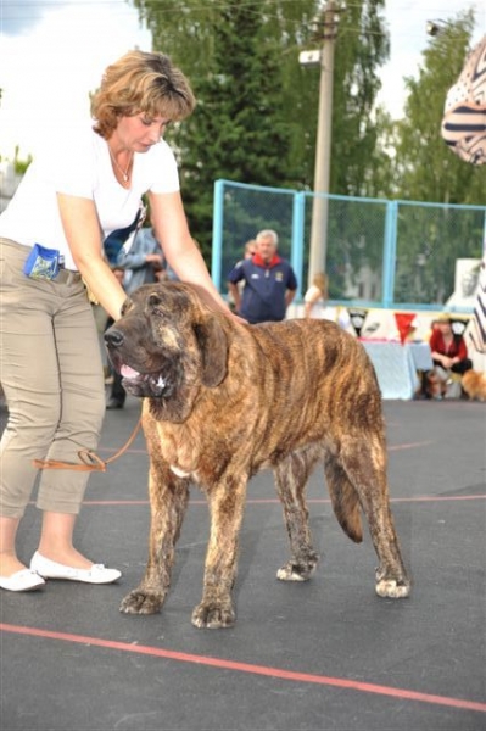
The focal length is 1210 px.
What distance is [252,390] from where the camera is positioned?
4.50 m

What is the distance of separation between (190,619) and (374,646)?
2.36ft

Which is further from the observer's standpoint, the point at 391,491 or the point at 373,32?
the point at 373,32

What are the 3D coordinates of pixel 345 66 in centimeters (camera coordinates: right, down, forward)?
(375, -1095, 4412)

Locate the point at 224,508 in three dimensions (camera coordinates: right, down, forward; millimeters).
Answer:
(-68, 532, 4480)

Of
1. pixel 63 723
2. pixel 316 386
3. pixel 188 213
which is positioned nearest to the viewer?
pixel 63 723

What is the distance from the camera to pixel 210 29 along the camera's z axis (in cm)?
4462

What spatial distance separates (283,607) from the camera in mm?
4836

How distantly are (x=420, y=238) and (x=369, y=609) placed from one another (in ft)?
48.4

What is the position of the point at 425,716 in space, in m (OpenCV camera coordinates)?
(0.54, 1.05, 3.59)

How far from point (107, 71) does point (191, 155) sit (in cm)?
3644

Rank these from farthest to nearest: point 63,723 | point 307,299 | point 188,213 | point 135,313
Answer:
point 188,213 → point 307,299 → point 135,313 → point 63,723

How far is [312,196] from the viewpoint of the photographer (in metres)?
18.6

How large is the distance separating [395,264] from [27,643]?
1516cm

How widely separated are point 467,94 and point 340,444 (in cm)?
152

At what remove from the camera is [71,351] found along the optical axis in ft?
16.6

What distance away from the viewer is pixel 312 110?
45.2m

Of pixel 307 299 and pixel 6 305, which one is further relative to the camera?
pixel 307 299

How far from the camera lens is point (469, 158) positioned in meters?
5.00

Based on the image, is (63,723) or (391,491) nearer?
(63,723)

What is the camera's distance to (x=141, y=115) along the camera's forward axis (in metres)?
4.52

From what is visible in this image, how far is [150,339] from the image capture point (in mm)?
4164

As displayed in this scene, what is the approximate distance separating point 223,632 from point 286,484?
101cm
